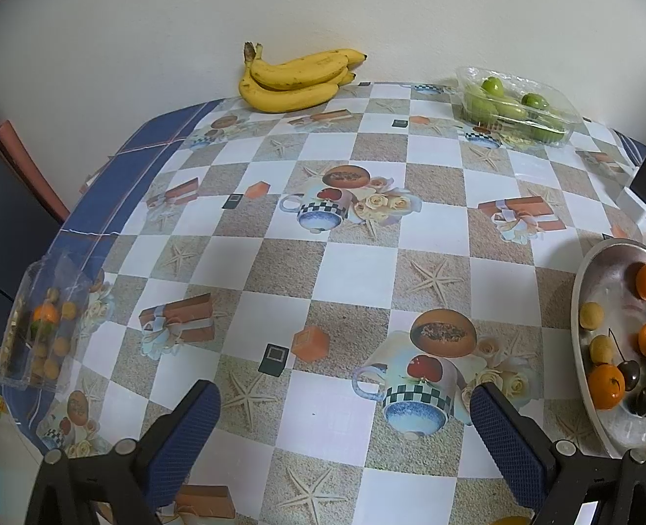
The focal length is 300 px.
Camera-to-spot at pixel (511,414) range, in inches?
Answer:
approx. 2.8 in
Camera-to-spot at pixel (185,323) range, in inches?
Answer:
approx. 10.2 in
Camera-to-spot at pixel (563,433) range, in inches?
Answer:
approx. 5.7 in
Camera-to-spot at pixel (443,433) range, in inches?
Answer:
approx. 6.8 in
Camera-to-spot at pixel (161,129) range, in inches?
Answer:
approx. 21.7 in
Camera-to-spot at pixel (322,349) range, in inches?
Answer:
approx. 8.8 in
